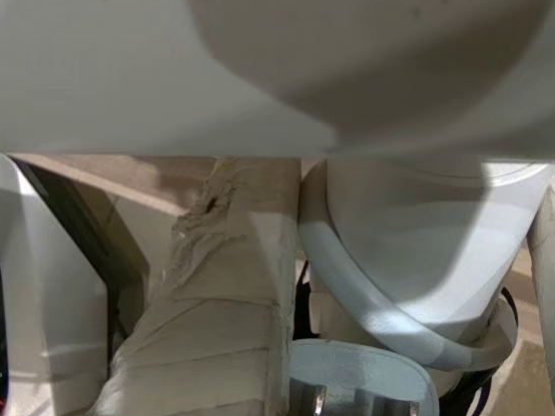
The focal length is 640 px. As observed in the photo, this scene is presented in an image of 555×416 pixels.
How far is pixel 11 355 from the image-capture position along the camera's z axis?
2.083 ft

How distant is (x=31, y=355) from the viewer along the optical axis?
63.3 cm

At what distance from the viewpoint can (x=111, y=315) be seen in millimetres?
654

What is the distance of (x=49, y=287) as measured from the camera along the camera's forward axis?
2.023 ft
